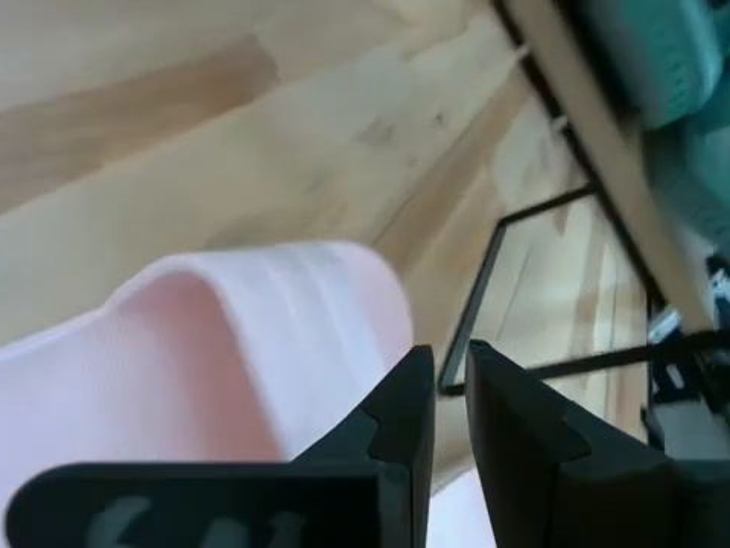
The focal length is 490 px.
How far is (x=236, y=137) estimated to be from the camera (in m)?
0.25

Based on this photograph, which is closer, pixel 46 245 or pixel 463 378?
pixel 46 245

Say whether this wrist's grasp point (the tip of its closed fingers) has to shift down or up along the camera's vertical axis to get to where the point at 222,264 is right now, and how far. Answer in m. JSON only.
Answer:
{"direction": "up", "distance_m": 0.023}

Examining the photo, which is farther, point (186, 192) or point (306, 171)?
point (306, 171)

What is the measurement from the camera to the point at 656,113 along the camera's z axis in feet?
0.54

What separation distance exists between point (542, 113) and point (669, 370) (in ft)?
1.68

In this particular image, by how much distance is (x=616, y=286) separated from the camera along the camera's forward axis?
0.65 metres

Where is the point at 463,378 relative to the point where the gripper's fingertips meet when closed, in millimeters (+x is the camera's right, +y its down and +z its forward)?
(46, 48, 207)

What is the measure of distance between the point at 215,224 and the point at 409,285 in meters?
0.13

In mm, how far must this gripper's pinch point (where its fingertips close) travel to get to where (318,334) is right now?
73

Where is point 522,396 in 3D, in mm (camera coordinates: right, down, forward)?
(25, 19, 76)

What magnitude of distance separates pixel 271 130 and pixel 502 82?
0.40 metres

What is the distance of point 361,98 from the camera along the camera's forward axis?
33.8 centimetres

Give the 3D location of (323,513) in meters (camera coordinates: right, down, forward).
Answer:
(-0.003, 0.018, 0.036)

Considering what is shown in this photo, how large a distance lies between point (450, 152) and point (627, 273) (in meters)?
0.46

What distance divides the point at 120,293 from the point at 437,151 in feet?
0.95

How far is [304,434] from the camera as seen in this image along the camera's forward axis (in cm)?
15.4

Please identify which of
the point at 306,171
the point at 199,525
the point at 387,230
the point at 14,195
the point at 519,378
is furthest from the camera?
the point at 387,230

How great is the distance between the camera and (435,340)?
312 millimetres

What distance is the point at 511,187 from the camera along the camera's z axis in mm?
487

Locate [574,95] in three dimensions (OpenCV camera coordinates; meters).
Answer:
(0.076, -0.065, 0.173)

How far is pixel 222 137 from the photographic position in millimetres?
241

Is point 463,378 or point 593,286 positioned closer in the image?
point 463,378

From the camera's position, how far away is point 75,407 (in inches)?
5.91

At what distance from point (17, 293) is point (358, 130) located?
0.22m

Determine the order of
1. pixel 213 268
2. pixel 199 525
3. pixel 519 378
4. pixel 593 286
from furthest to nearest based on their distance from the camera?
pixel 593 286 → pixel 213 268 → pixel 519 378 → pixel 199 525

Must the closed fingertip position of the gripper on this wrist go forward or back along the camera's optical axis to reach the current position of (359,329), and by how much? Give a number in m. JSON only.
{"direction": "forward", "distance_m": 0.087}
